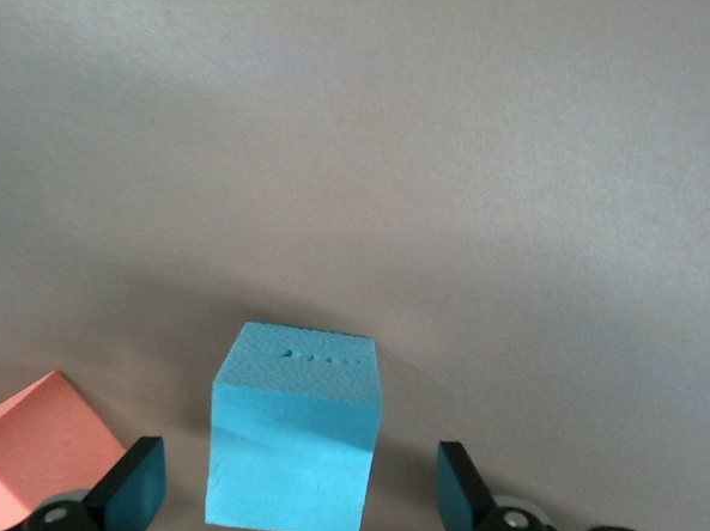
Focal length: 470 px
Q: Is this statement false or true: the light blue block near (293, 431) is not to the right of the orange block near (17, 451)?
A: false
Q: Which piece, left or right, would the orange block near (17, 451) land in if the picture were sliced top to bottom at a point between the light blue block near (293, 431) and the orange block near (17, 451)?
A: left
